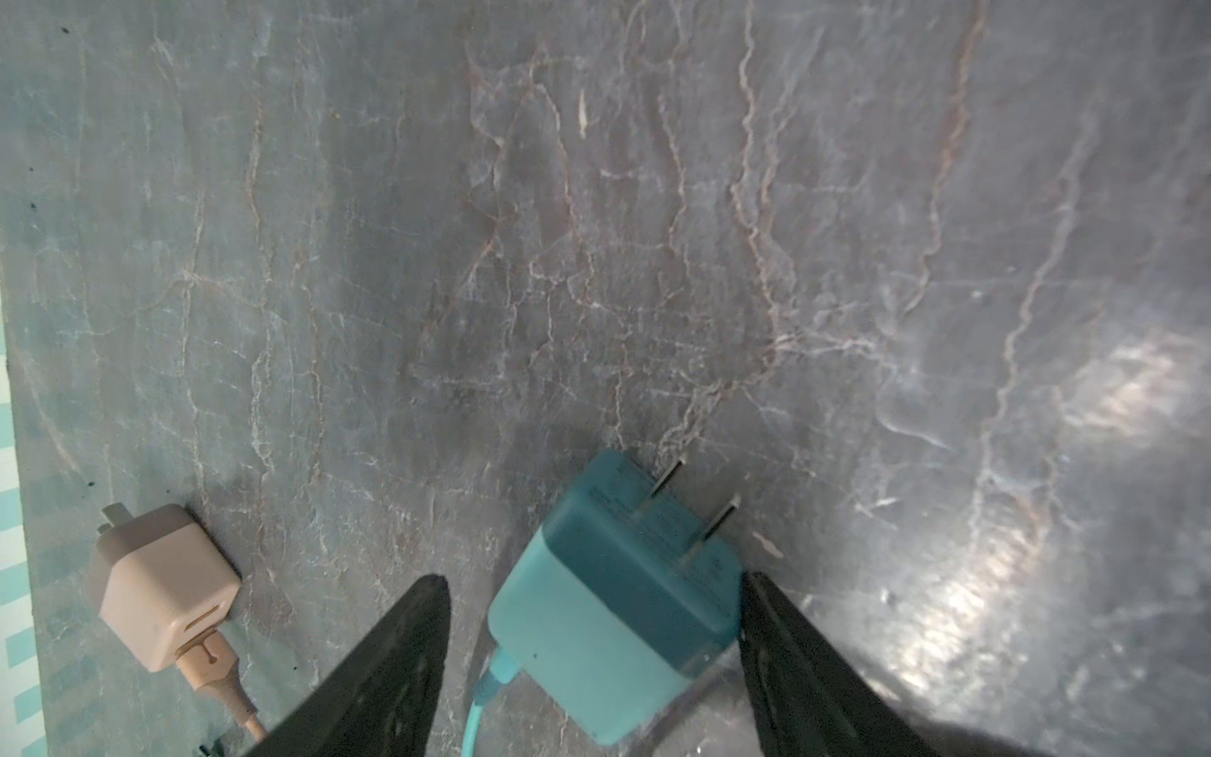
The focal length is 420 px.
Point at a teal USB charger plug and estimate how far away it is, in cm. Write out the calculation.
Position in the image: (615, 605)
Edge pixels: (513, 569), (691, 681)
Apparent size = sqrt((691 - 513)^2 + (681 - 569)^2) = 210 px
True size: about 4.0 cm
Depth = focal length * true size / apparent size = 420 * 4.0 / 210 = 8.0 cm
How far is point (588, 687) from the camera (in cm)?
9.0
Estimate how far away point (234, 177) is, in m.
0.137
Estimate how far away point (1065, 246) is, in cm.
7.1
